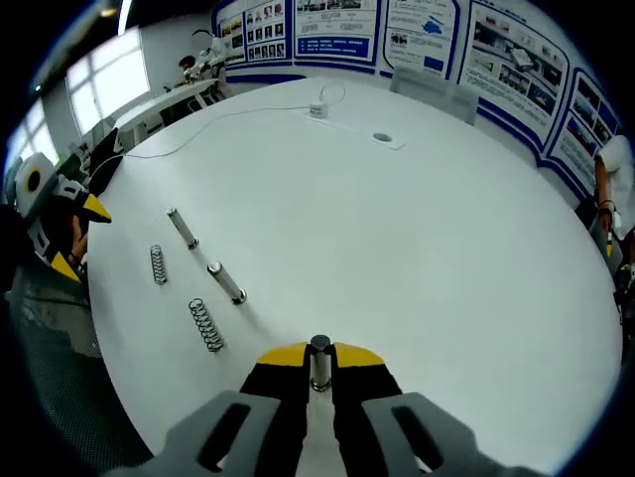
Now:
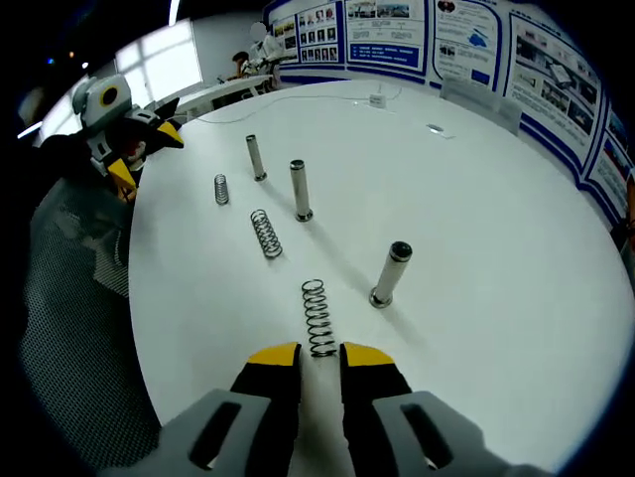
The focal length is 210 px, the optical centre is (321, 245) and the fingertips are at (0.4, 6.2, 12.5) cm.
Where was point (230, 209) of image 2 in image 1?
[170, 287]
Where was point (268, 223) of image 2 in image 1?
[205, 310]
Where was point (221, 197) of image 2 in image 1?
[159, 274]
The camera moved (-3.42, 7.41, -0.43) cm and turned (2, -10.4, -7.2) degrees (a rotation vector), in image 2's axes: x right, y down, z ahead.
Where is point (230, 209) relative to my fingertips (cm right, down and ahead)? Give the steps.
Match in image 1: (170, 287)
Lens distortion: too large to triangulate
Depth by eye ≈ 21.4 cm
Right of the camera ≈ -9.9 cm
Down from the camera ≈ -4.0 cm
From the fingertips = (right, down, depth) − fingertips = (-9.9, -4.0, 21.4) − (0.4, 6.2, 12.5) = (-10.3, -10.2, 8.9) cm
Is that point where the fingertips would close? no
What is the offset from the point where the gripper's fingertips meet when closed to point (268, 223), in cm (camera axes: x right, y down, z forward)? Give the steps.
Match in image 1: (205, 310)
Lens distortion: too large to triangulate
Depth by eye ≈ 18.8 cm
Right of the camera = (x − centre x) × depth ÷ focal length = (268 − 321) × 18.8 ÷ 210 = -4.7 cm
Down from the camera = (y − centre y) × depth ÷ focal length = (223 − 245) × 18.8 ÷ 210 = -2.0 cm
From the fingertips = (right, down, depth) − fingertips = (-4.7, -2.0, 18.8) − (0.4, 6.2, 12.5) = (-5.1, -8.2, 6.3) cm
Is that point where the fingertips would close? no
